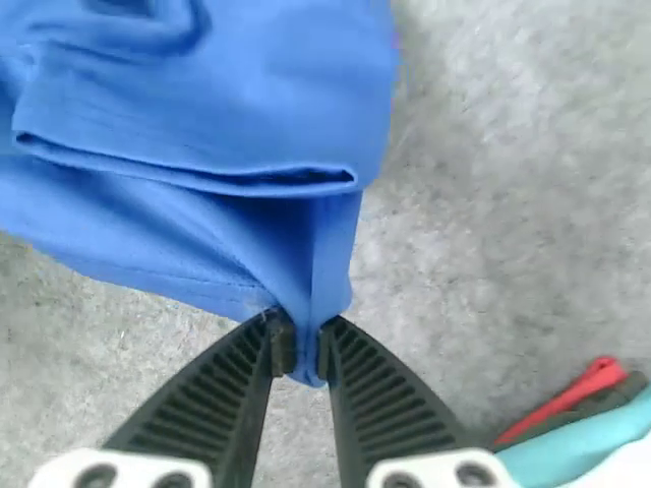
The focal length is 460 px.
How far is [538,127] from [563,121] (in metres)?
0.013

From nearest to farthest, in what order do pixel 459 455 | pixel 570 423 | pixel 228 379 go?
pixel 459 455 < pixel 228 379 < pixel 570 423

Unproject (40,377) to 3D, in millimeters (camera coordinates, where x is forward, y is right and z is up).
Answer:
(246, -158, -71)

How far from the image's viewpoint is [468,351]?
0.871 feet

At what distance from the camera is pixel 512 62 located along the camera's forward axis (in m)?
0.232

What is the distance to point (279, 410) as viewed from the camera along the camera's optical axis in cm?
26.3

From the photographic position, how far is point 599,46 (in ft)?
0.770

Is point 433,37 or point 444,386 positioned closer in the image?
point 433,37

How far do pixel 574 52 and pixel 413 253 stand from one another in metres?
0.131

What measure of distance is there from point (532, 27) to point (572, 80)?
34 millimetres

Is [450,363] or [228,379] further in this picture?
[450,363]

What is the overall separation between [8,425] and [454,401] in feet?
0.821

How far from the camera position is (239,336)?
0.114 meters

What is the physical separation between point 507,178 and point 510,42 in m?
0.068

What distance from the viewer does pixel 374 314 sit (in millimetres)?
256

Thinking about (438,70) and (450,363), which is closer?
(438,70)

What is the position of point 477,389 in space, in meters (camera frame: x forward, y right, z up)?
(0.271, 0.084, -0.086)

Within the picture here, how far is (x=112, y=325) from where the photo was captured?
243 mm

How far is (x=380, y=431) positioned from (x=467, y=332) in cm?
18.8

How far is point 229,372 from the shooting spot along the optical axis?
10.1 cm

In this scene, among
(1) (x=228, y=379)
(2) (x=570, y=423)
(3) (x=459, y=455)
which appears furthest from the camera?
(2) (x=570, y=423)

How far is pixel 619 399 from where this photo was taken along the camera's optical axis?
0.252m

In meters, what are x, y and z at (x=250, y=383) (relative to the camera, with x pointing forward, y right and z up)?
(0.100, -0.018, -0.030)
